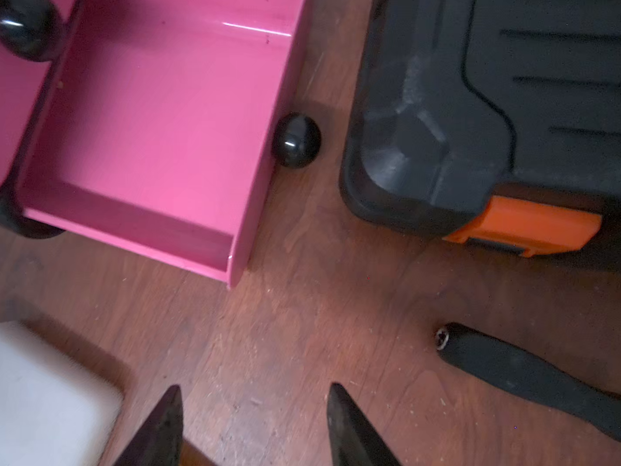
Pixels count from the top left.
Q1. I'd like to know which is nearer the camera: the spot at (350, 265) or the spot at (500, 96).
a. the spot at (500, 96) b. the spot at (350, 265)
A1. a

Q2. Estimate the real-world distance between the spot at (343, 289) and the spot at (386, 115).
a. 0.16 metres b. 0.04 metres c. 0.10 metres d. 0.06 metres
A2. c

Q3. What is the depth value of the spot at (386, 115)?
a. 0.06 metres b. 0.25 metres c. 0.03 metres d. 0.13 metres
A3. d

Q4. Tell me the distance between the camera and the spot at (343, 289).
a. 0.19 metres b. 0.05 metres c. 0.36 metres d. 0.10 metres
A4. a

